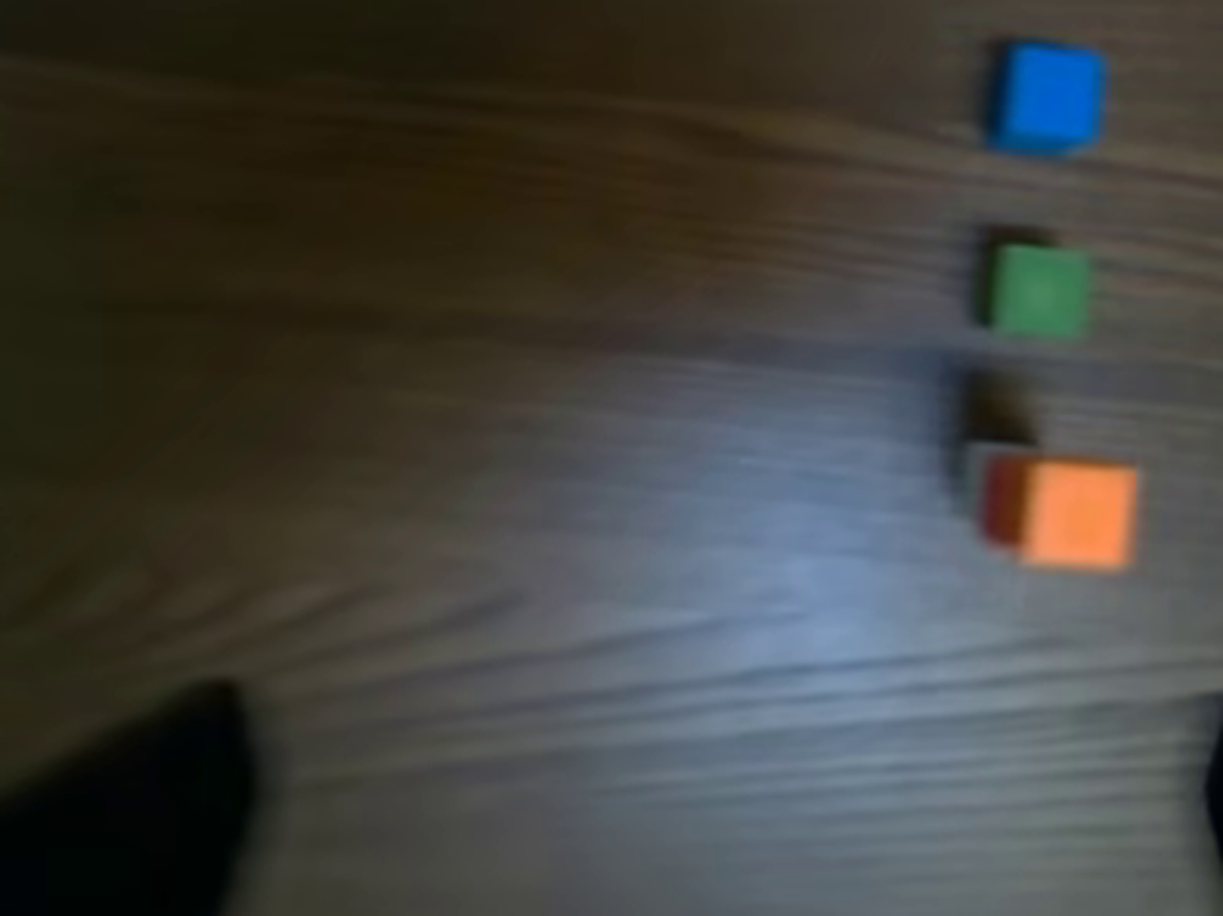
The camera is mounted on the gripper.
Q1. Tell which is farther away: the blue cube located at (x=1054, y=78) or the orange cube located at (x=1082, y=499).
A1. The blue cube.

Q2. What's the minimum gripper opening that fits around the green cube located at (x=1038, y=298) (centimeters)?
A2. Approximately 2.9cm.

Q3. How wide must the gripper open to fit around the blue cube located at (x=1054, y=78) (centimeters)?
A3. Approximately 3.2cm.

